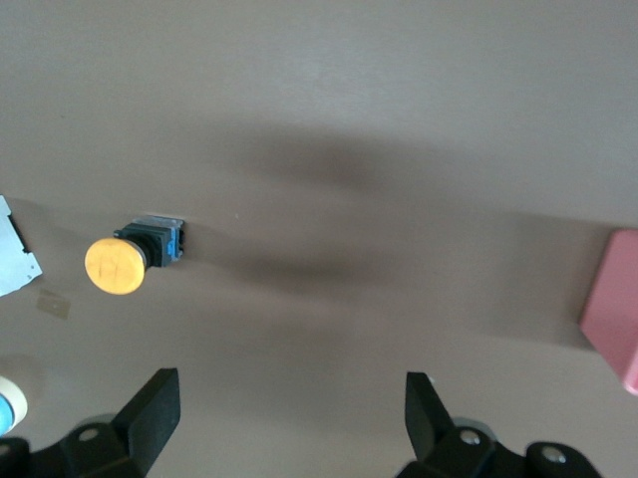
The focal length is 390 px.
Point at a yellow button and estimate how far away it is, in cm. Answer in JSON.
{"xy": [114, 261], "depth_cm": 24.7}
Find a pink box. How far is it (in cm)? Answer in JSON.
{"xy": [610, 316], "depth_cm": 29.1}
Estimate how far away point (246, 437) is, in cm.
38.4
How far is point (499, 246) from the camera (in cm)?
31.3
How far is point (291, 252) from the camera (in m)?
0.322
